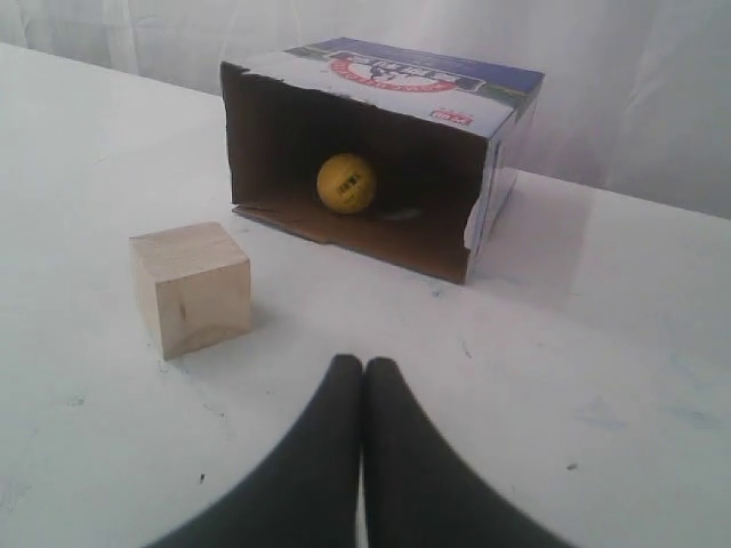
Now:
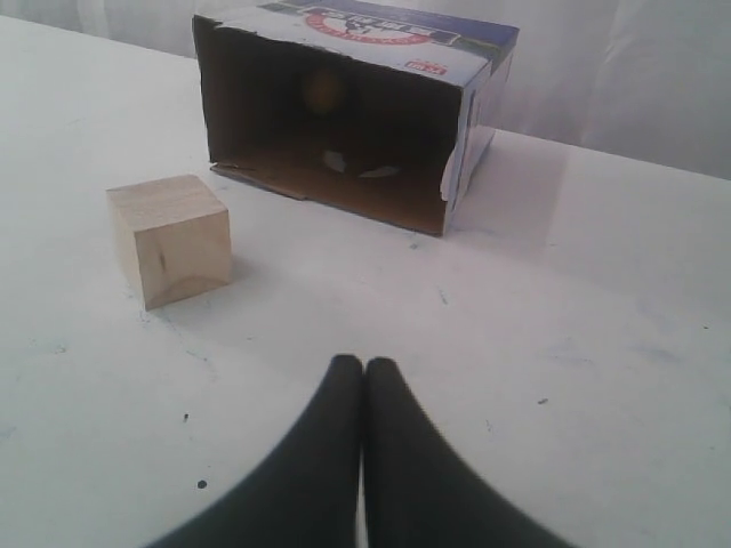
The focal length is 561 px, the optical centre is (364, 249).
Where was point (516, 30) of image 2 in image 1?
[542, 75]
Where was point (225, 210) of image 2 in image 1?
[247, 260]
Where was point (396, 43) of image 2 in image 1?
[421, 91]
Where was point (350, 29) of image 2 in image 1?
[375, 75]
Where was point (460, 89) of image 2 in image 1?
[486, 140]
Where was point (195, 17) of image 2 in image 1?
[223, 63]
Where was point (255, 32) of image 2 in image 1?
[282, 80]
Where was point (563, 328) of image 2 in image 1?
[592, 387]
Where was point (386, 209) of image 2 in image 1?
[408, 255]
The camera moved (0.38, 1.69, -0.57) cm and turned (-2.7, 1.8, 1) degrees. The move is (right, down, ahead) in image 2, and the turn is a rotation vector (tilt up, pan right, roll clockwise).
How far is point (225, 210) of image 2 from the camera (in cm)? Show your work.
Match in image 1: (247, 260)
Lens distortion: small
With the camera's turn undone = (247, 260) rotated by (2.7, -1.8, -1) degrees = (228, 236)
Parallax in y = 236 − 210 = 26 px
Pixels from centre = 236 − 249 = -13 px
Depth = (focal length × move down − pixels from centre × move ahead) ÷ parallax = (561 × 1.69 − (-13) × (-0.57)) ÷ 26 = (948.09 − 7.41) ÷ 26 = 940.68 ÷ 26 = 36.2 cm
